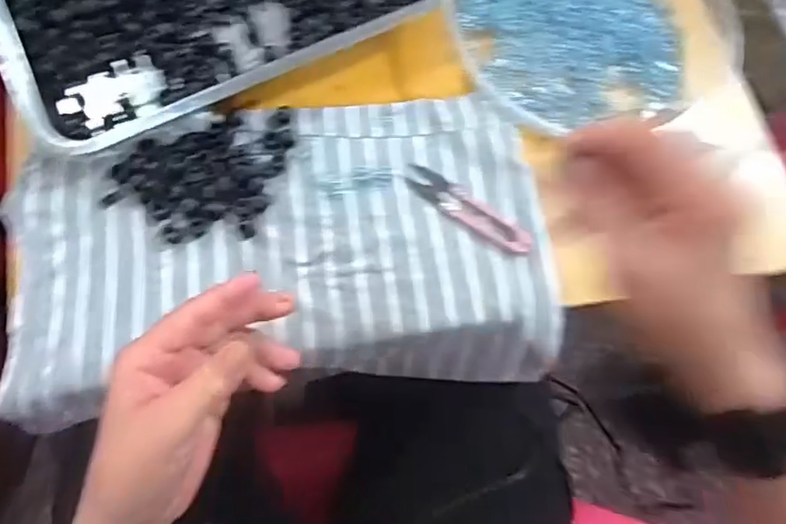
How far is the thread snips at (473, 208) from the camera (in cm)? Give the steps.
Endpoints: (409, 170), (528, 253)
Physical span ~ 10.8 cm
Span in the image = sqrt((528 - 409)**2 + (253 - 170)**2) = 145 px
Focal length ~ 620 px
Distance = focal length * physical span / span in the image = 620 * 10.8 / 145 = 46.2 cm
